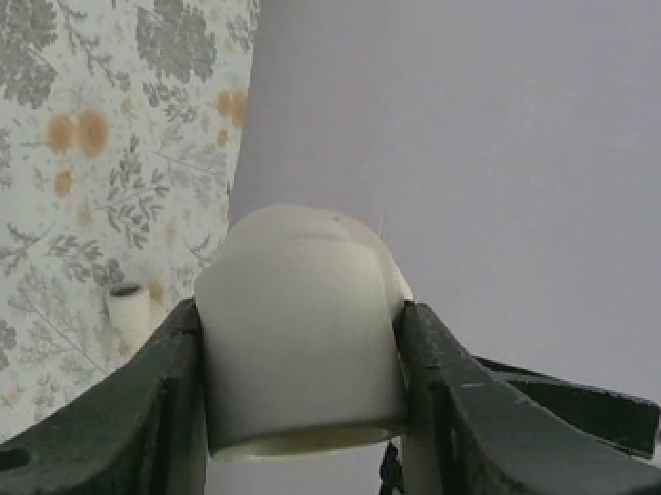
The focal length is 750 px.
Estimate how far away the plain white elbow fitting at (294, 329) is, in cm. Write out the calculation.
Actual span ≈ 3.3 cm
Edge pixels: (205, 337), (395, 321)
Span in pixels = √((395 - 205)² + (337 - 321)²) = 191 px
Distance from the camera = focal length × actual span / span in pixels = 750 × 3.3 / 191 = 13.0 cm
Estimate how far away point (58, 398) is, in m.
0.594
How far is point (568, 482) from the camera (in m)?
0.064
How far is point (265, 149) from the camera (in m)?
0.921
